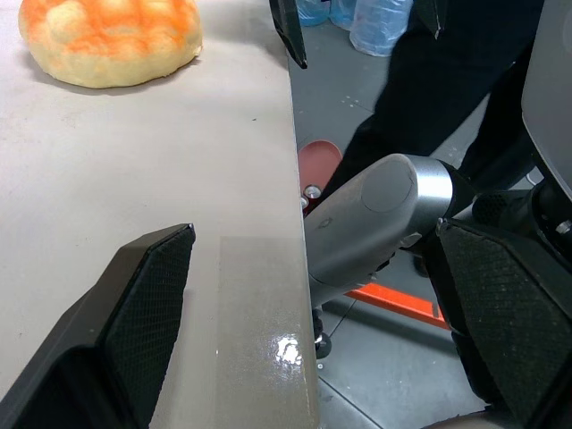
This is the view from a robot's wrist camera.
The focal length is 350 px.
### What's the depth of the point at x=246, y=31 in this frame? A rough figure will do. Write numbers in words.
twenty-four centimetres

### Q: distance between the point at x=98, y=131 and the point at x=287, y=358? A rough figure will do. Write numbers in words.
fourteen centimetres

### Guess how far the point at x=271, y=70 is from the lens. A rough figure will do. Write numbers in words.
twenty-one centimetres

### Which of these is closer to the viewer: the point at x=136, y=388 or the point at x=272, y=286?
the point at x=136, y=388

### Compute the depth of the point at x=287, y=358 in camera coordinates. A rough figure will do. Write numbers in words.
eleven centimetres

### How far is the point at x=98, y=131 from where the picture was taken? A rough figure will do. Write numbers in words.
seventeen centimetres

### Report the depth value at the point at x=155, y=239. A rough figure will do. Write numbers in words.
eight centimetres

